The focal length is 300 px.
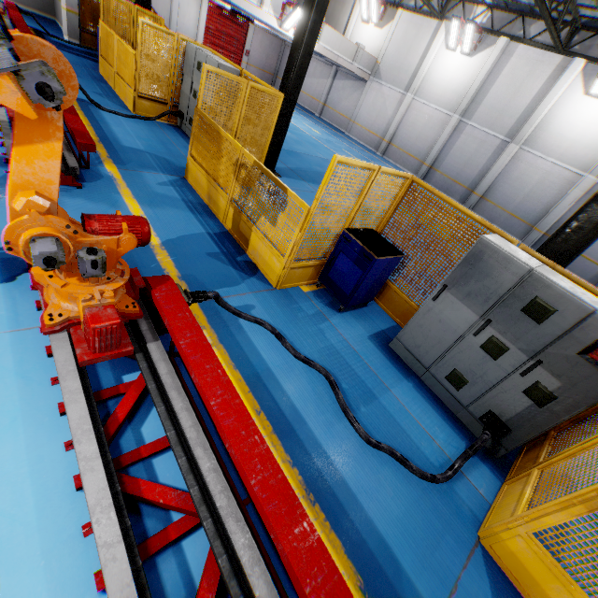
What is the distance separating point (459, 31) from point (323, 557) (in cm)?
2476

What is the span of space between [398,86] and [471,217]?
864 inches

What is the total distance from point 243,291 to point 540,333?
391 cm

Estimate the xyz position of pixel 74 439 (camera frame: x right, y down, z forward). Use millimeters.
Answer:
(-1601, 1002, 2131)

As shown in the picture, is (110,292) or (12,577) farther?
(110,292)

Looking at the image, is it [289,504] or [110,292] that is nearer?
[289,504]

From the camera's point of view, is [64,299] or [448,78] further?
[448,78]

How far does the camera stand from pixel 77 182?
5055mm

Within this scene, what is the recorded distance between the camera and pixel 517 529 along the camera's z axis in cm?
282

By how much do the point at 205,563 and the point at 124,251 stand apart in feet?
8.71

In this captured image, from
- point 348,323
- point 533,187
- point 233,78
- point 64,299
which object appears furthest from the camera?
point 533,187

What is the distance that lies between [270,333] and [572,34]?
21675 mm

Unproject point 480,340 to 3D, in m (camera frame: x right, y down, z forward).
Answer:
(2.41, 0.55, 3.97)

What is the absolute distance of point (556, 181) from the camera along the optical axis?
15742mm

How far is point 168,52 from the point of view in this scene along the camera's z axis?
843 centimetres

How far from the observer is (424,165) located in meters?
20.3

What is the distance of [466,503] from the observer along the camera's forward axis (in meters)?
3.38

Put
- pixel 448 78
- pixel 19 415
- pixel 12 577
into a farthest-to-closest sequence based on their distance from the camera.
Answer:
pixel 448 78 → pixel 19 415 → pixel 12 577

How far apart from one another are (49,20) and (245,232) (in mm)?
18427

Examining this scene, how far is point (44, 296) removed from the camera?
2793mm

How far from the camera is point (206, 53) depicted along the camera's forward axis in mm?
7820

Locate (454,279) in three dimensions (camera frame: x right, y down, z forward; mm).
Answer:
(2130, -262, 4094)

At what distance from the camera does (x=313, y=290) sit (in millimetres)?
5453
